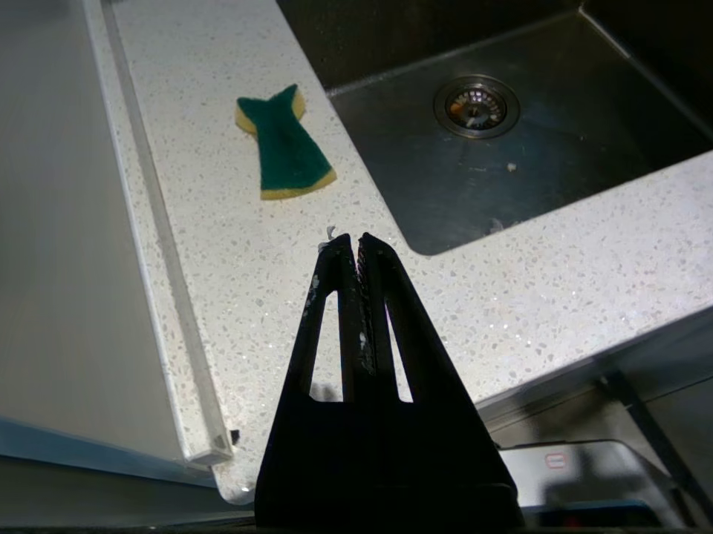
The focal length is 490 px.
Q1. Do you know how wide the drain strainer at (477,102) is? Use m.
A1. Looks like 0.11 metres.

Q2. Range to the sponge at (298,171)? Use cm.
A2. I'd estimate 33 centimetres.

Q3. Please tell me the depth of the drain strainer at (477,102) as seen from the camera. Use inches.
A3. Approximately 26 inches.

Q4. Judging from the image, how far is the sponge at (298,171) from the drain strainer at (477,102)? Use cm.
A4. Best guess: 44 centimetres.

